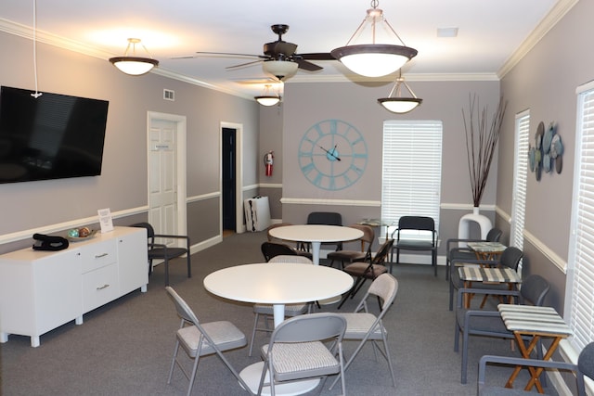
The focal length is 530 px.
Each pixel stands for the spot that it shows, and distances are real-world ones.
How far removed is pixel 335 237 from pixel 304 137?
267cm

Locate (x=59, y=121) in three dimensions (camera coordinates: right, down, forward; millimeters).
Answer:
(-2321, -745, 5141)

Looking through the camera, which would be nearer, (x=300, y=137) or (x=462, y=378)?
(x=462, y=378)

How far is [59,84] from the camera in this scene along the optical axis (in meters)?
5.26

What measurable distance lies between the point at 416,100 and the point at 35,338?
4.56 meters

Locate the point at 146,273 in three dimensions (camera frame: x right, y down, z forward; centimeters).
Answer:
(-172, 86, 598)

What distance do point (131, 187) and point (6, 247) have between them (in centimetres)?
203

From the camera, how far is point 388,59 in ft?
9.43

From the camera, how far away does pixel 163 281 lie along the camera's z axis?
6438mm

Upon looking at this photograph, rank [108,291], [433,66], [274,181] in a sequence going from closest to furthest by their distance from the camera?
[108,291]
[433,66]
[274,181]

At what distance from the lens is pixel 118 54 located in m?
6.06

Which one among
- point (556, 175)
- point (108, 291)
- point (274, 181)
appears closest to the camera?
point (556, 175)

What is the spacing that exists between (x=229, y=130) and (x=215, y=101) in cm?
147

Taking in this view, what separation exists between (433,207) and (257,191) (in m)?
4.63

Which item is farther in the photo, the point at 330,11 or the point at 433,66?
the point at 433,66

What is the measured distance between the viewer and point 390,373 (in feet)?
12.8

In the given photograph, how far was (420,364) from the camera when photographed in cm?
410

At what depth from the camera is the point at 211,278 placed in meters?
3.75

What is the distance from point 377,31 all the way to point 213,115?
15.0 feet

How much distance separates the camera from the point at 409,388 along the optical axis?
3684mm

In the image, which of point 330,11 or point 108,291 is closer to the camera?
point 330,11

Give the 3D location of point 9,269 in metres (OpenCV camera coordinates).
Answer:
(-2.38, 0.59, 4.35)

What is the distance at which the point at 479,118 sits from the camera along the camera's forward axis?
730 cm
